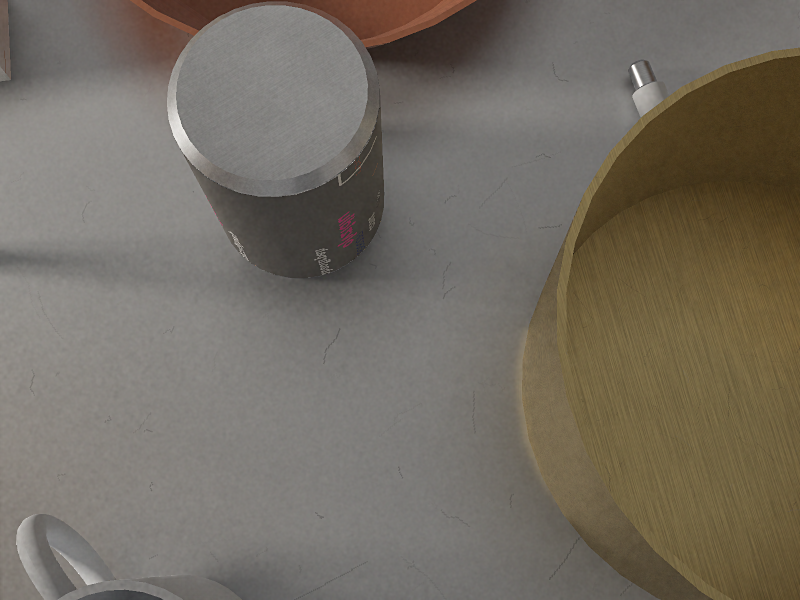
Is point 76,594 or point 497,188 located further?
point 497,188

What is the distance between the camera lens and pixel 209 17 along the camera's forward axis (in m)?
0.461

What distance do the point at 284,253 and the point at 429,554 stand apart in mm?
137

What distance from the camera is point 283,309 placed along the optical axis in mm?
429

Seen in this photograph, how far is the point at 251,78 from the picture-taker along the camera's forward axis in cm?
33.7

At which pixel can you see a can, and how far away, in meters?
(283, 135), 0.331 meters

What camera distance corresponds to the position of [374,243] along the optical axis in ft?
1.434

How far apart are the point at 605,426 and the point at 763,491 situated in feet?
0.228

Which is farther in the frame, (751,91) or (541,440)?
(541,440)

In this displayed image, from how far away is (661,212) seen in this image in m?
0.437

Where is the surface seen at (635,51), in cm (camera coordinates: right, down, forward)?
(11.1, -11.7, 46.1)

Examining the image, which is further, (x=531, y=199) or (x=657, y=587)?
(x=531, y=199)

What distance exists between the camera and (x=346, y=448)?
1.358 feet

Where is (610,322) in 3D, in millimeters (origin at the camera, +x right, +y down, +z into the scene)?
(91, 10, 424)

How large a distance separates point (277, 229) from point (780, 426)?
22.6 centimetres

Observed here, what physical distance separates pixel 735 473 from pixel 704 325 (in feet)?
0.210

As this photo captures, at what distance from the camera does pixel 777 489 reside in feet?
1.331

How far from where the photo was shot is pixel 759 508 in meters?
0.404
